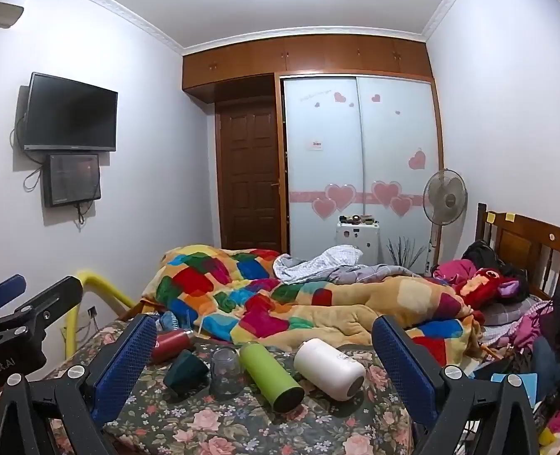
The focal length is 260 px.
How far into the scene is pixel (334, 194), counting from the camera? 229.3 centimeters.
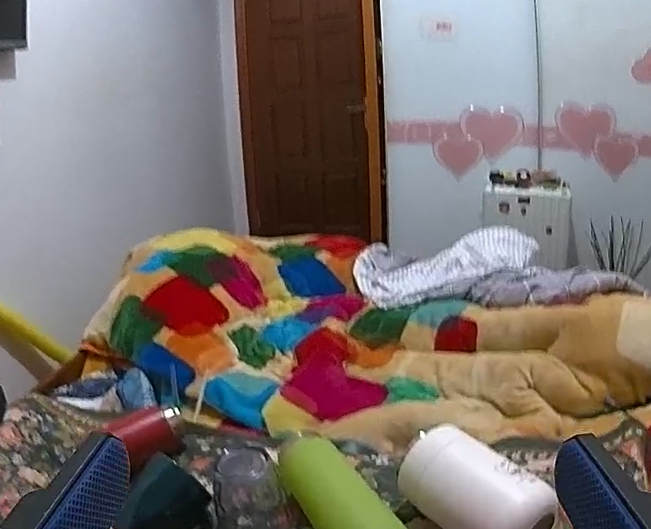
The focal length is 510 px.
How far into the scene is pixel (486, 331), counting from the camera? 87.0 centimeters.
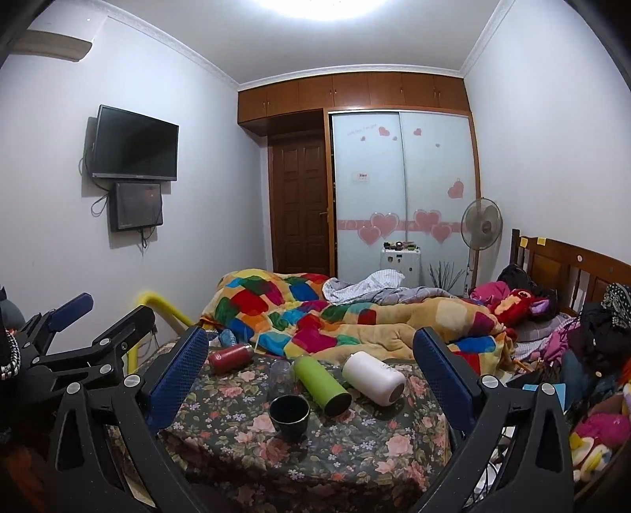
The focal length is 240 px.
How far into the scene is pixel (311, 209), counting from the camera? 301.2 centimeters.
